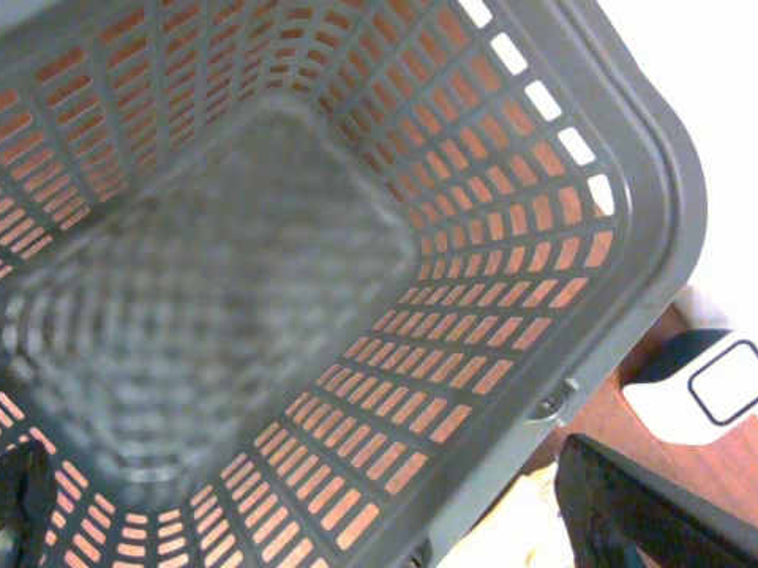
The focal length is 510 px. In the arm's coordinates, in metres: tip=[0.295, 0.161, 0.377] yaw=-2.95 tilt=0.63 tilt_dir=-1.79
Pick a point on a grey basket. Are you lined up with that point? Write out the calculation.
Grey basket: at (261, 246)
Spot straight below the gripper: (189, 369)
Gap right in the image ≈ 0.060 m
Gap up in the image ≈ 0.112 m
Image right, in the arm's axes = (cos(yaw), sin(yaw)) = (cos(-2.95), sin(-2.95)) = (-0.982, -0.190)
Image up, in the arm's axes = (-sin(yaw), cos(yaw)) = (0.190, -0.982)
Move = gap right × image right + gap up × image up = 0.060 × (-0.982, -0.190) + 0.112 × (0.190, -0.982) = (-0.038, -0.121) m
New position = tip + move = (0.295, 0.161) + (-0.038, -0.121) = (0.257, 0.040) m
Distance to move = √((-0.038)² + (-0.121)²) = 0.127 m
Lined up (within 0.02 m)? 0.127 ≥ 0.02, so no
